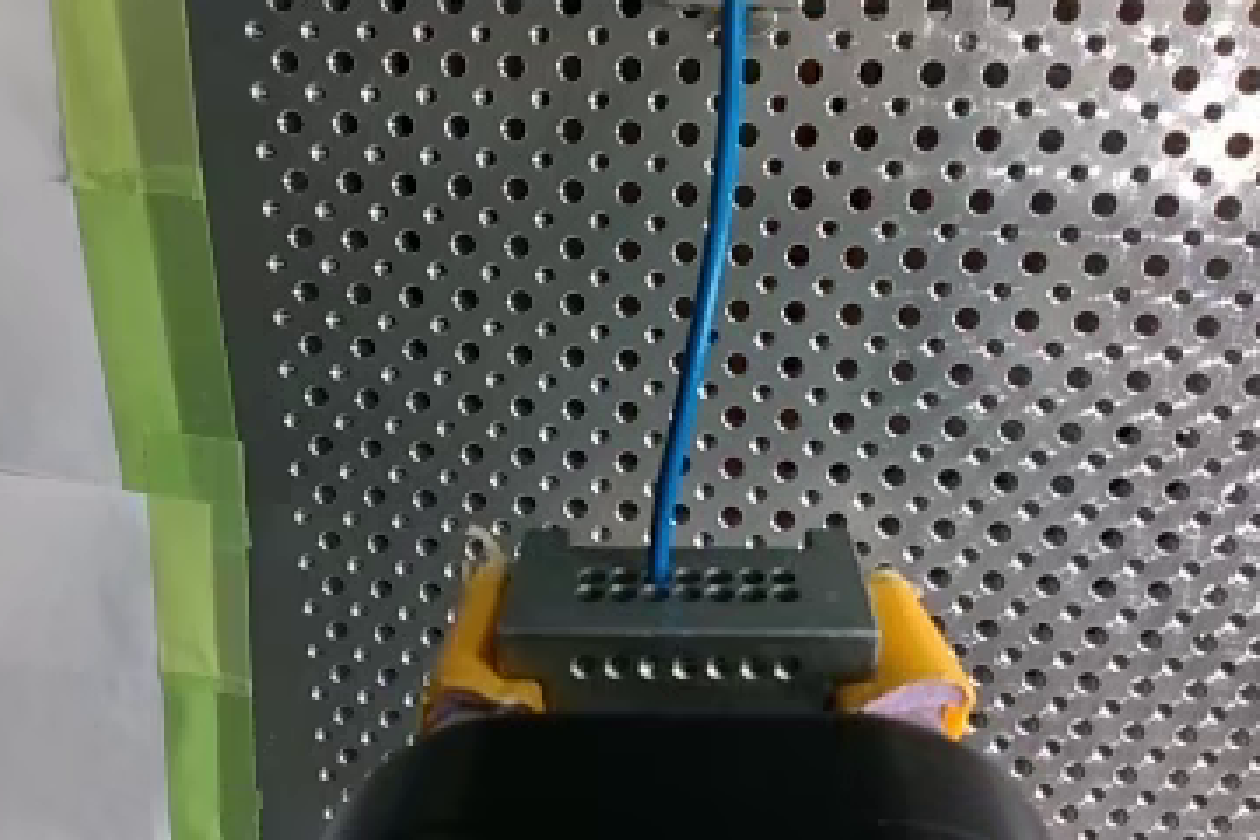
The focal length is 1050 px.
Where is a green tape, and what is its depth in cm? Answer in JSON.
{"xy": [120, 36], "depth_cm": 36.9}
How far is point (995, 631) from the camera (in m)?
0.409
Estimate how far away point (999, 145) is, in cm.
35.2
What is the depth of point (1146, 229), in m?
0.355
